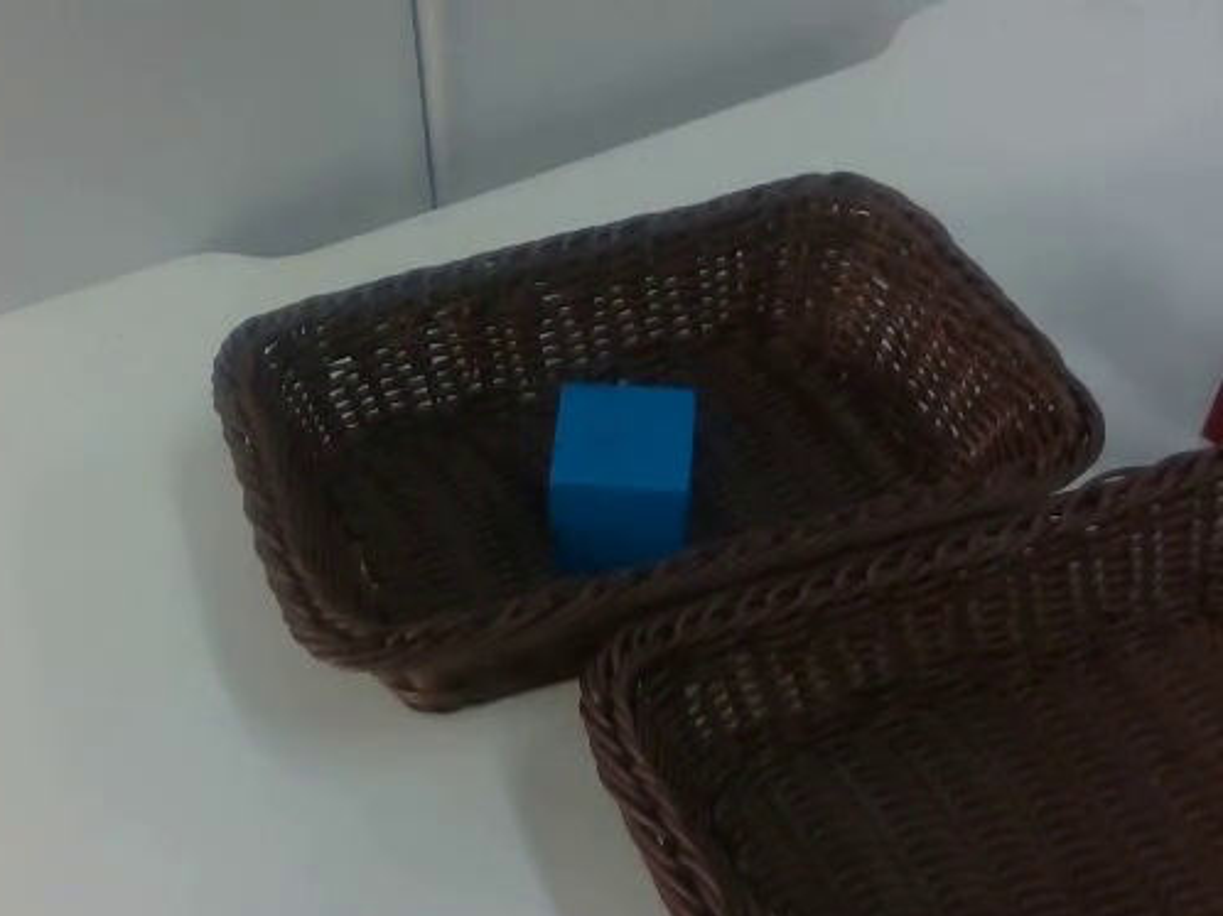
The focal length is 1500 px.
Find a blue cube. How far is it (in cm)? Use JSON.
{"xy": [625, 435], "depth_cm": 53.8}
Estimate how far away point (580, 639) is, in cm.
50.5
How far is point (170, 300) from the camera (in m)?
0.72
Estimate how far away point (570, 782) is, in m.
0.52
